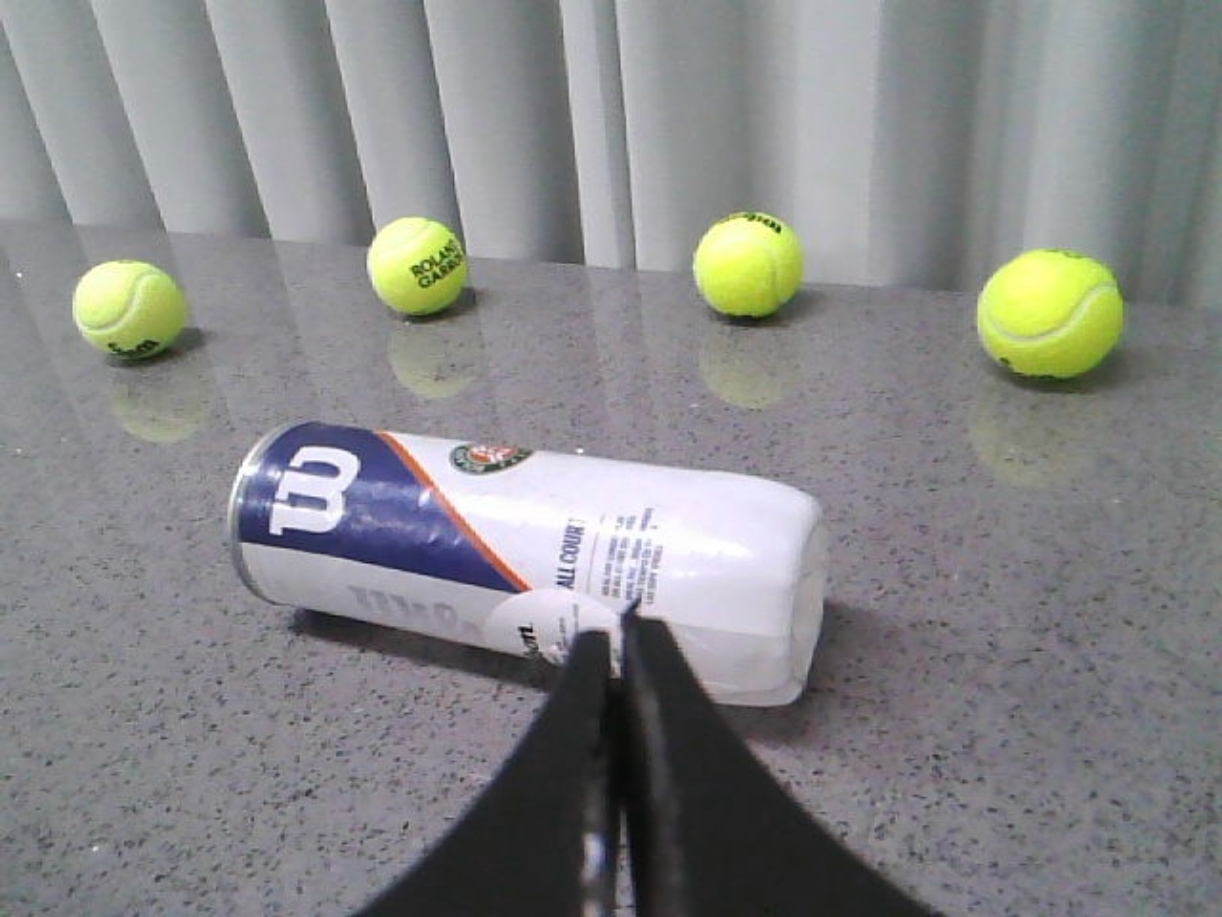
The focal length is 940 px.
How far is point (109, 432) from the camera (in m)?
0.541
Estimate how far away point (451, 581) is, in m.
0.313
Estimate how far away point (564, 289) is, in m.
0.689
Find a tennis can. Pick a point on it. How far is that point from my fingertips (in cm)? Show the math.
Where the fingertips would meet: at (628, 694), depth ~ 11.7 cm
Tennis can: at (489, 545), depth ~ 30.8 cm
Forward = object depth - fingertip depth = 30.8 - 11.7 = 19.1 cm
Right of the fingertips ~ -4.1 cm
Down from the fingertips ~ 0.4 cm
Straight-line distance = sqrt(forward**2 + right**2 + down**2) = sqrt(19.1**2 + (-4.1)**2 + 0.4**2) = 19.5 cm
